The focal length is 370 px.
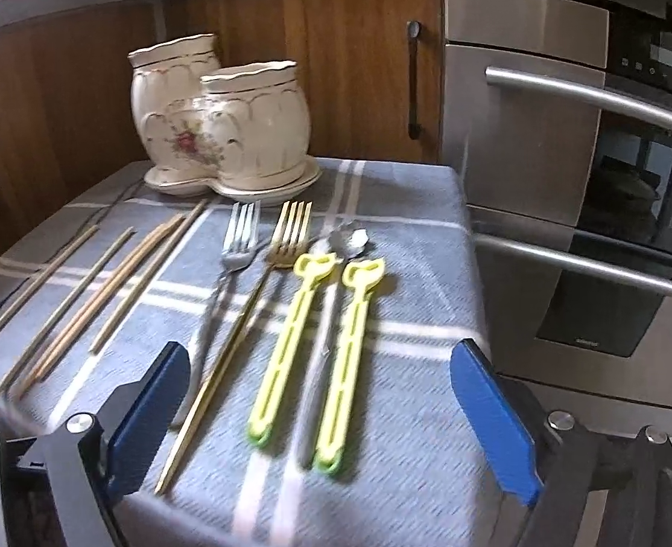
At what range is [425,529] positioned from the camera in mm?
111

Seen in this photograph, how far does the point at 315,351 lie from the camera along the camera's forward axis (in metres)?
0.185

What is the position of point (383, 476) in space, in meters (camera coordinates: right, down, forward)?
(0.020, 0.080, 0.130)

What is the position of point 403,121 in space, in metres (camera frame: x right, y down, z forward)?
(0.089, -0.195, 0.448)

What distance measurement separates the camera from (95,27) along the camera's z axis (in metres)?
0.383

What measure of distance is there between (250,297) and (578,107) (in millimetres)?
410

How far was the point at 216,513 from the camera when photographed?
118 millimetres

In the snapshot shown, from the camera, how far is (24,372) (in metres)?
0.160

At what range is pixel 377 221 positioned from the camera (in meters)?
0.286

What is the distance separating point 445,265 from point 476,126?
26.6 cm

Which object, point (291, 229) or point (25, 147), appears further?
point (25, 147)

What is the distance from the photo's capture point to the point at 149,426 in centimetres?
7.7

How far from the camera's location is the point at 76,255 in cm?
26.5

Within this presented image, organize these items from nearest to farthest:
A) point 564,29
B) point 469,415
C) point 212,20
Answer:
point 469,415, point 564,29, point 212,20

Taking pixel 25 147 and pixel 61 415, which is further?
pixel 25 147

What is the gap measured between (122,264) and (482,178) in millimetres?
422

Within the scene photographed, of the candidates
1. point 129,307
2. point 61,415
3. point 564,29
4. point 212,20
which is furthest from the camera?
point 212,20

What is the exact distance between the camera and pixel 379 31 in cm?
38.7

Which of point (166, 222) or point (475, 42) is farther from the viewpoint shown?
point (475, 42)

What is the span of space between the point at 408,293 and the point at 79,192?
0.520m

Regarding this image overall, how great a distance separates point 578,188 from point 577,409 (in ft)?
1.530

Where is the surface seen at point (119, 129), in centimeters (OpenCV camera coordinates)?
(-35.4, -23.2, 50.1)

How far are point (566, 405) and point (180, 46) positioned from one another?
823mm
